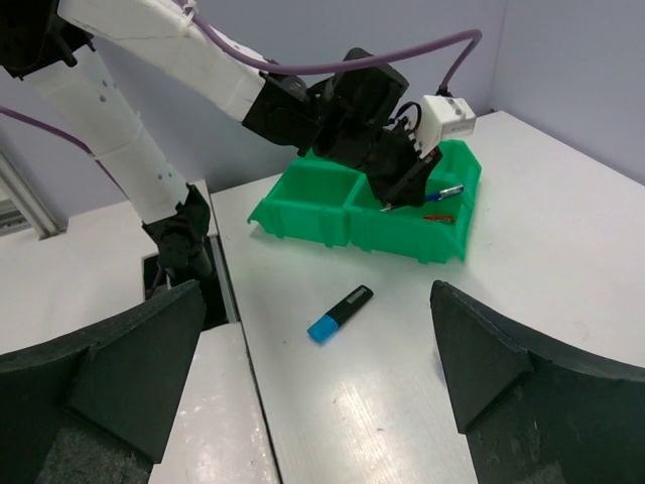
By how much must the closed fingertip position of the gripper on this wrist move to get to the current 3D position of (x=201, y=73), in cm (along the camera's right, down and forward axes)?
(-11.9, -17.9, 22.8)

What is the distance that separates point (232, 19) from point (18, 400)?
73.1 cm

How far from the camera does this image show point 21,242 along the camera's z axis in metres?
0.736

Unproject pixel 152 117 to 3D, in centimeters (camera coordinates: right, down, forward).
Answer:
(-32.3, -22.0, 71.0)

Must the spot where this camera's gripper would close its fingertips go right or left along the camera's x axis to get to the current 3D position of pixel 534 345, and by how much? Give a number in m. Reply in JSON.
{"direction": "right", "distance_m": 0.050}

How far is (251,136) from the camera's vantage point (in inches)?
31.55

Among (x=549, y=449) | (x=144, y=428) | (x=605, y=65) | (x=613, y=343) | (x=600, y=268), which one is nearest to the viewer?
(x=549, y=449)

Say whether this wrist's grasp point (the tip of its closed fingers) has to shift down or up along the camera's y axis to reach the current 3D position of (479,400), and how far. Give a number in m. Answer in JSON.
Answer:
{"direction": "down", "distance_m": 0.022}

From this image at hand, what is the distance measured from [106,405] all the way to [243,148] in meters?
0.768

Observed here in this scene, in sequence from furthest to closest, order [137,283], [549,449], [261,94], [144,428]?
1. [137,283]
2. [261,94]
3. [144,428]
4. [549,449]

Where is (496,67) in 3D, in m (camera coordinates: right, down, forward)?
(0.385, -0.401, 0.913)

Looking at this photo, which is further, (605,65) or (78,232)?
(78,232)

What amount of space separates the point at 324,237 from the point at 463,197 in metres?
0.224

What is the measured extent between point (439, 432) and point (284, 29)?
0.676 m

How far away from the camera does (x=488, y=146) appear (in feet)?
2.663

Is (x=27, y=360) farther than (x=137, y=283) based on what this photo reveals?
No

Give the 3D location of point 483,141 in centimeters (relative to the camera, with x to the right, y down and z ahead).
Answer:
(32.0, -20.5, 82.8)

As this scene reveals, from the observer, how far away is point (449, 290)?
12.8cm

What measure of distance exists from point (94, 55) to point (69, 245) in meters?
0.447

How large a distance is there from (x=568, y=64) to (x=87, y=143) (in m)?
0.807

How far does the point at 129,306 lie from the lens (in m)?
0.581

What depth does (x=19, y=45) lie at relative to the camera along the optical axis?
33.8 cm

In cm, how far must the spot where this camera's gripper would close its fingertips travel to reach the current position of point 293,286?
43.3

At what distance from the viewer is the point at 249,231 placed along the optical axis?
2.252 ft

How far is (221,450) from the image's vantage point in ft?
1.340

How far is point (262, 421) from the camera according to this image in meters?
0.427

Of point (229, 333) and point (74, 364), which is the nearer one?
point (74, 364)
